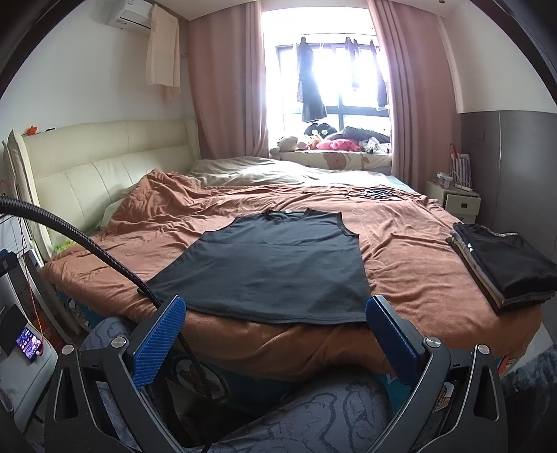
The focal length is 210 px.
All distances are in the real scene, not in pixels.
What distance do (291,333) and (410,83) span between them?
6.497 feet

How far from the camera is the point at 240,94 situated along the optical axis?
148.0 cm

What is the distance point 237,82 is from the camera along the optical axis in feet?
4.690

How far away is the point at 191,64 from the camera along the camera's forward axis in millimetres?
1341

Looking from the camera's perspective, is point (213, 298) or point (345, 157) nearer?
point (213, 298)

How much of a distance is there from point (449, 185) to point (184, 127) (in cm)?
227.0

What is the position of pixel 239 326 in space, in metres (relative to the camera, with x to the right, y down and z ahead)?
(-0.049, 0.115, 0.292)

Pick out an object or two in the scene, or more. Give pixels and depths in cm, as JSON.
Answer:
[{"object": "bed", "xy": [313, 348], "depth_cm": 27.1}]

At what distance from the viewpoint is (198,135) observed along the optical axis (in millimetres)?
1711

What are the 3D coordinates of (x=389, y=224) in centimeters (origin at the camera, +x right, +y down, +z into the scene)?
(35.0, -5.4, 62.6)

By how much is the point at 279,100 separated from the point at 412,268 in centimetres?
186.1

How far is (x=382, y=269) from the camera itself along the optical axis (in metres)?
0.418

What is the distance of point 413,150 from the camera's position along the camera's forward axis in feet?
4.583

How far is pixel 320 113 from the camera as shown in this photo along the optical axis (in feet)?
5.685

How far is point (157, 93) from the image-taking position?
48.00 inches

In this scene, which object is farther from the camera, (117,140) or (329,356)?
(117,140)

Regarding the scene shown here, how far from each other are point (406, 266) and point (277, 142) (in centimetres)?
158.3
